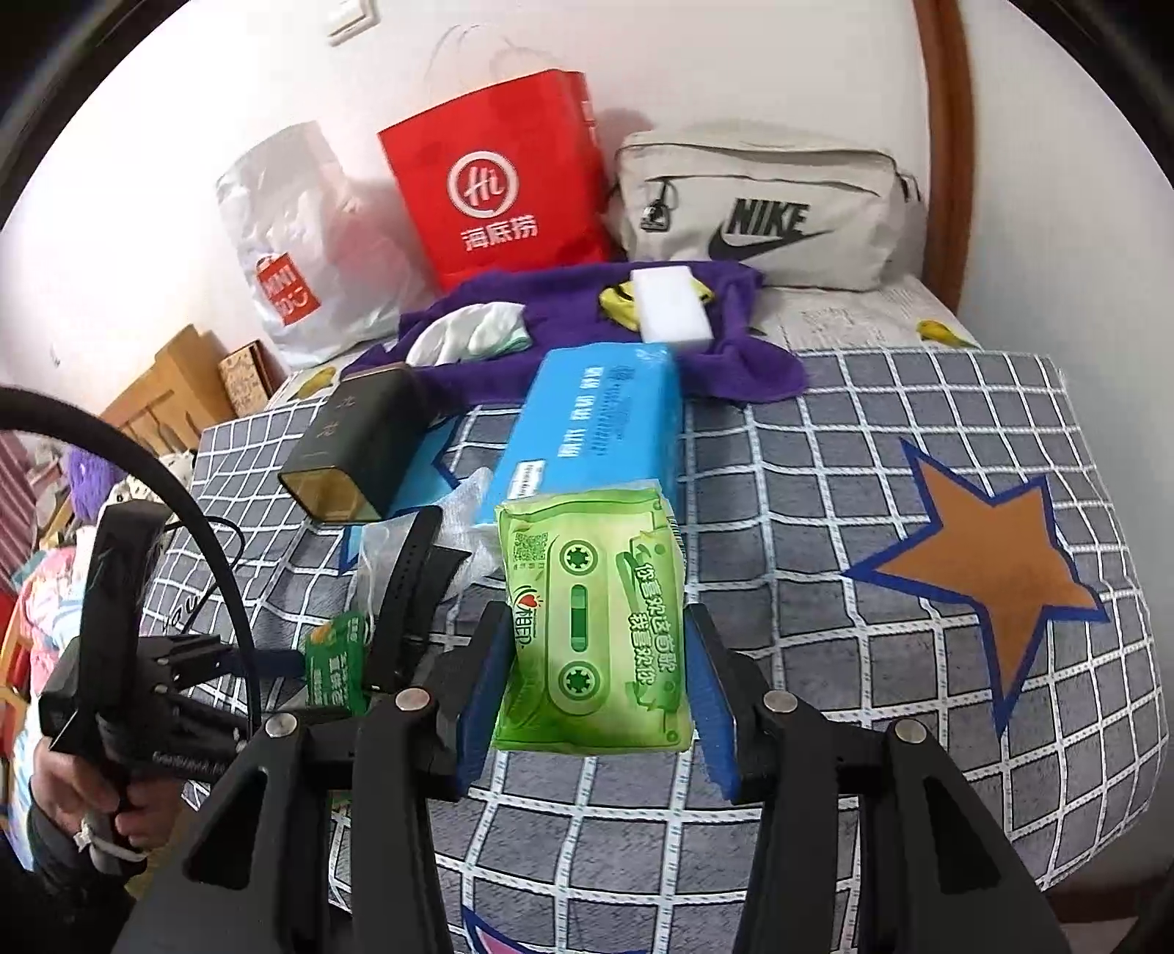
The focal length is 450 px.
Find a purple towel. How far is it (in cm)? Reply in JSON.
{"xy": [739, 365], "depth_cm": 29.3}
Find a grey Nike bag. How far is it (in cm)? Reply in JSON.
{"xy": [800, 207], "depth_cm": 36.4}
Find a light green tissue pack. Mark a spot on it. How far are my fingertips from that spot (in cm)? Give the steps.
Where the fingertips would meet: at (600, 623), depth ≈ 12.9 cm
Light green tissue pack: at (593, 561), depth ≈ 11.4 cm
Forward = object depth - fingertip depth = 11.4 - 12.9 = -1.5 cm
Right of the fingertips ≈ -0.2 cm
Down from the fingertips ≈ -2.1 cm
Straight-line distance = √(forward² + right² + down²) = √((-1.5)² + (-0.2)² + (-2.1)²) = 2.6 cm
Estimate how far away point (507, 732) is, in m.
0.100
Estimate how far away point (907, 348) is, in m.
0.293
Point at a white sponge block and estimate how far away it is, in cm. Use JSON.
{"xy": [674, 319], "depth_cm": 32.9}
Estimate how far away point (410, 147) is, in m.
0.370
